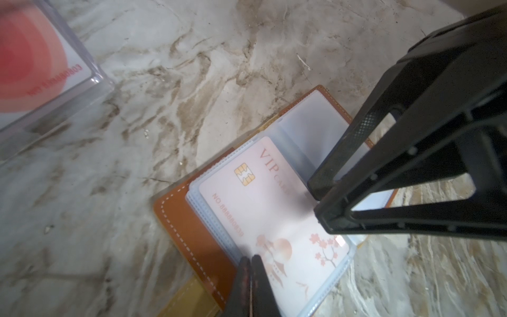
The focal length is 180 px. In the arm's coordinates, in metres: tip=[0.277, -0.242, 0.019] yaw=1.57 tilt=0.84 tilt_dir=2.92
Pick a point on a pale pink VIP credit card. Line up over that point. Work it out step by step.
Pale pink VIP credit card: pixel (260, 209)
Where the gripper would land: (244, 266)
Offset right in the picture ≈ 0.008 m
Offset up in the picture ≈ 0.030 m
Picture right, in the arm's axes = (cos(yaw), sin(yaw)) = (cos(1.57), sin(1.57)) = (0.001, 1.000)
Picture up, in the arm's axes = (-sin(yaw), cos(yaw)) = (-1.000, 0.001)
Move = offset right × picture right + offset up × picture up = 0.008 × (0.001, 1.000) + 0.030 × (-1.000, 0.001) = (-0.030, 0.008) m
Goal = tip + move = (0.277, -0.242) + (-0.030, 0.008) = (0.247, -0.234) m
Length of the move = √((-0.030)² + 0.008²) = 0.031 m
Lined up to begin with (within 0.02 m)? 0.031 ≥ 0.02, so no
